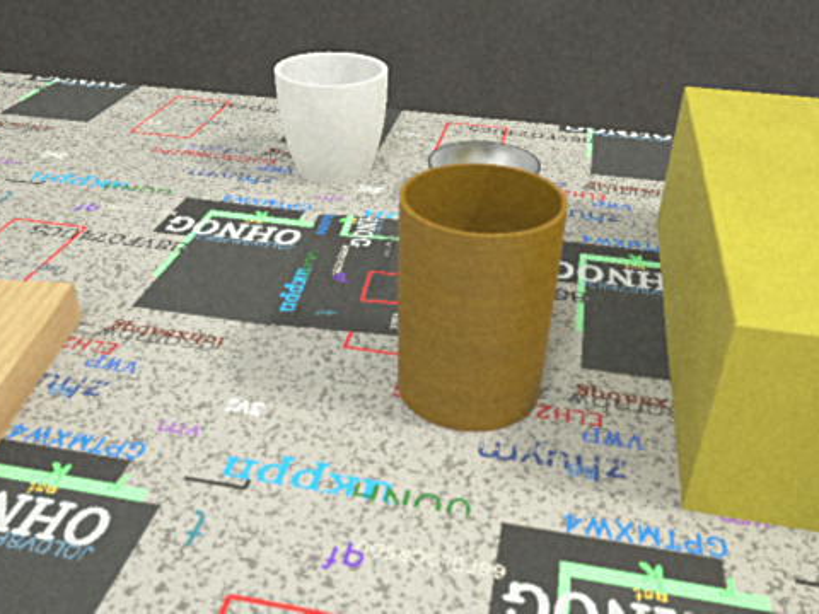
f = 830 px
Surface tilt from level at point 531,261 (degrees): 90°
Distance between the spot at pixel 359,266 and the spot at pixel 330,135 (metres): 0.08 m
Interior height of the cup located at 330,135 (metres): 0.05 m
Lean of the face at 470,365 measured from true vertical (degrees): 1°
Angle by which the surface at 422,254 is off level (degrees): 90°
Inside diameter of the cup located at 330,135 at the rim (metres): 0.05 m
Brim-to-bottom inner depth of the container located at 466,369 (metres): 0.06 m
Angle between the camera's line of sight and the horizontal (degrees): 33°
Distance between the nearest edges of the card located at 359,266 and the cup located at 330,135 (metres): 0.03 m
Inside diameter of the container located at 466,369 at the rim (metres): 0.04 m
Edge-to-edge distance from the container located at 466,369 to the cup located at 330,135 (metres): 0.13 m
